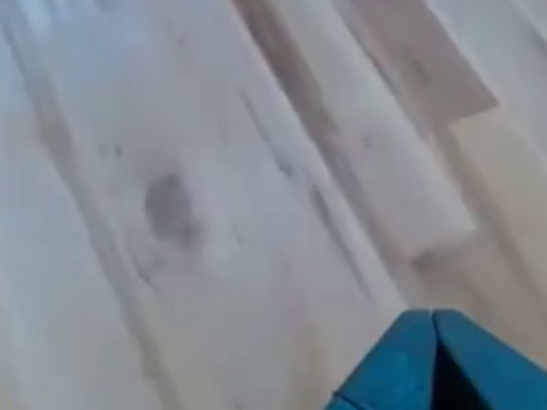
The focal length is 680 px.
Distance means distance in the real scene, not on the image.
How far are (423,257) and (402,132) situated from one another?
0.197 feet

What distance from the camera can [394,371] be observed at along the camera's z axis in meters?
0.08

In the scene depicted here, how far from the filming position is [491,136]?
0.954ft

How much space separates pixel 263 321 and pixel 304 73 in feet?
0.39

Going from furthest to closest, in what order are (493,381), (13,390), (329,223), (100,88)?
(100,88) > (329,223) > (13,390) > (493,381)

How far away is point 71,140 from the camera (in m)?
0.29

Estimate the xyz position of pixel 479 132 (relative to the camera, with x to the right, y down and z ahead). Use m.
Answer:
(0.092, -0.033, 0.292)

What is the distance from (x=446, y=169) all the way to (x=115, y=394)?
156 millimetres

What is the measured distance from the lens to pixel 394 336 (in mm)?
91

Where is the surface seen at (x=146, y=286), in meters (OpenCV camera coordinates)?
(-0.045, 0.030, 0.256)

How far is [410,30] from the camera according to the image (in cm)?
32.0

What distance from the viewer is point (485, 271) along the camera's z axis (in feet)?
0.85

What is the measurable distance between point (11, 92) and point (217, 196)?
0.323 ft

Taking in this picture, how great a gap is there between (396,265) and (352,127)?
2.62 inches

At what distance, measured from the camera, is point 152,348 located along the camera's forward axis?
9.62 inches

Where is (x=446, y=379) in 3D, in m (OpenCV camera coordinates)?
(0.022, 0.022, 0.083)

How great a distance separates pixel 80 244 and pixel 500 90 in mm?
193

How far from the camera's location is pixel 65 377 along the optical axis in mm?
239

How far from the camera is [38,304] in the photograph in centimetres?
25.2

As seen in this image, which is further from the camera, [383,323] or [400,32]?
[400,32]

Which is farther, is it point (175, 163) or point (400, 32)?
point (400, 32)

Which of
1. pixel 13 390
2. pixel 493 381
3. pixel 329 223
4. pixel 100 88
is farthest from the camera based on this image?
pixel 100 88

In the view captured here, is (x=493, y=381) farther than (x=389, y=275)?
No
